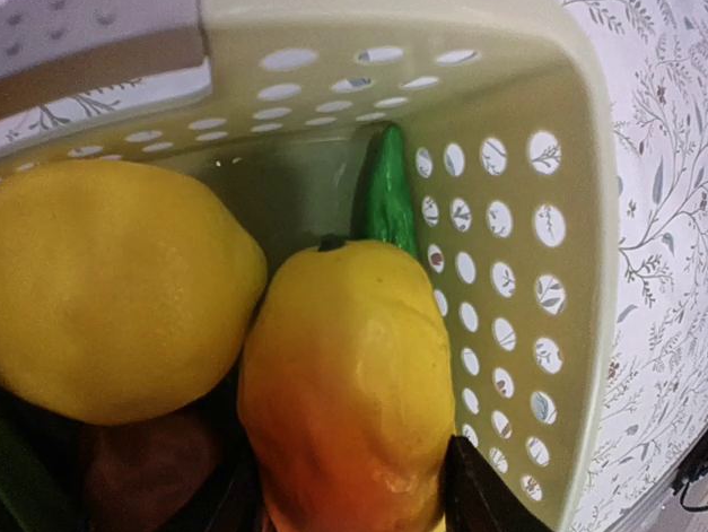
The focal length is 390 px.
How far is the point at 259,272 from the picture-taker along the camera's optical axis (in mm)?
87

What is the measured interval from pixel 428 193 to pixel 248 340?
6.4 cm

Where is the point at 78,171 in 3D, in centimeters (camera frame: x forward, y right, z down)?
(6.1, -5.4, -1.8)

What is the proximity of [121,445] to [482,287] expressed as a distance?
0.341 ft

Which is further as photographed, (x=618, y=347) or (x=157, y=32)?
(x=618, y=347)

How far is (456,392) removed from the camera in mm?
119

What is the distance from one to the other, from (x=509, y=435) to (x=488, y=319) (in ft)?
0.11

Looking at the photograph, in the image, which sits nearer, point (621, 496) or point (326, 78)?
point (326, 78)

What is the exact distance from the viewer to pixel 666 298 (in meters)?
0.21

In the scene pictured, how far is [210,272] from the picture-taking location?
0.07 meters

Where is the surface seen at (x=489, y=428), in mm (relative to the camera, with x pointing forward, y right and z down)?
(105, 41, 49)

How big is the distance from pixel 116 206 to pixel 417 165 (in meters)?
0.08

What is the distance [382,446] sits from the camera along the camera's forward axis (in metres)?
0.07

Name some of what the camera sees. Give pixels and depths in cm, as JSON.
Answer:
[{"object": "lemon", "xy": [107, 289], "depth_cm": 6.1}, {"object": "basket", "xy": [582, 220], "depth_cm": 6.2}, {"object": "cucumber", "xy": [386, 198], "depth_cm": 11.3}]

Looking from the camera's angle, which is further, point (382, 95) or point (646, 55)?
point (646, 55)

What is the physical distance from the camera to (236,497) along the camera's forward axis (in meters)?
0.06

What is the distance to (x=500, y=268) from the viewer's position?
0.09 metres

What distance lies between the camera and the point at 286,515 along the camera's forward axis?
0.07 meters
